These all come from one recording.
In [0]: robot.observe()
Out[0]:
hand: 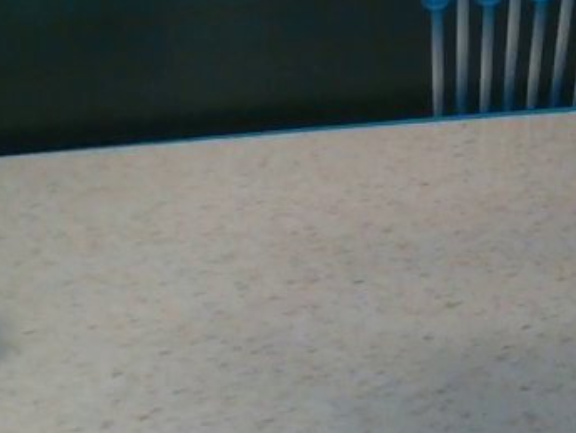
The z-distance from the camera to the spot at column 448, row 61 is 492 mm.
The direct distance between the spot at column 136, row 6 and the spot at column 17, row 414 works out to 288 mm.
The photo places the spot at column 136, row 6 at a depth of 492 mm.
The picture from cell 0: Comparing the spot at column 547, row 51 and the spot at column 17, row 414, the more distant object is the spot at column 547, row 51.
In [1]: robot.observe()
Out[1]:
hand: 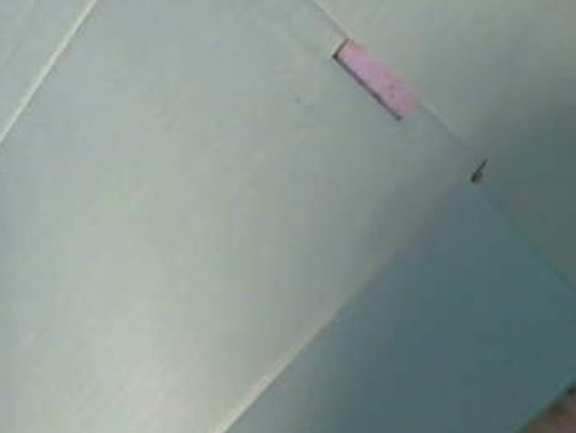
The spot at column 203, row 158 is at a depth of 142 mm.
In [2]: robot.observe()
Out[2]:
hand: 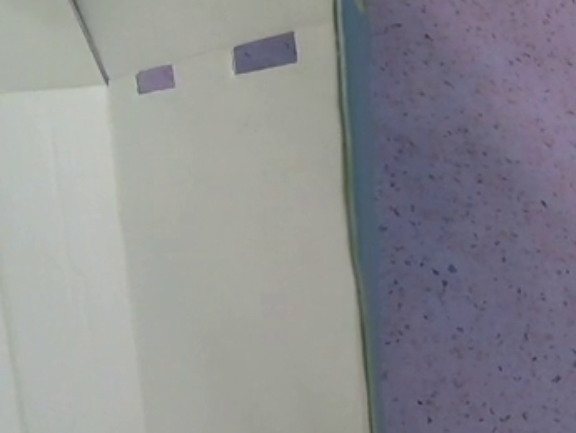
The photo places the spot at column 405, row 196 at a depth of 315 mm.
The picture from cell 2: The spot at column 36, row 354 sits 195 mm from the camera.
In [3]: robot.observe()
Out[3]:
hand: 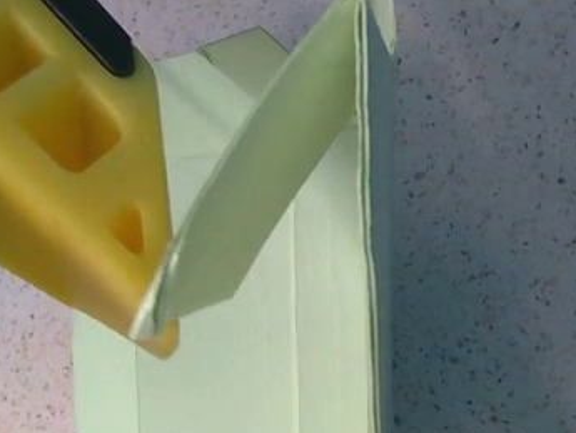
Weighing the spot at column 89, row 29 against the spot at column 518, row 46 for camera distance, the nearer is the spot at column 89, row 29.
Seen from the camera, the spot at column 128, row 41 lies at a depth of 97 mm.
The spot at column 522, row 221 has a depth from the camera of 274 mm.
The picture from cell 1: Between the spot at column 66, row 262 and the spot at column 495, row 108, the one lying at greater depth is the spot at column 66, row 262.
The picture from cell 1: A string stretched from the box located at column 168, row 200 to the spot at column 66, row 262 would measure 33 mm.
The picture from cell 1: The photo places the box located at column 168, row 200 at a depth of 145 mm.
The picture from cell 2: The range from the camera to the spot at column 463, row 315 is 295 mm.
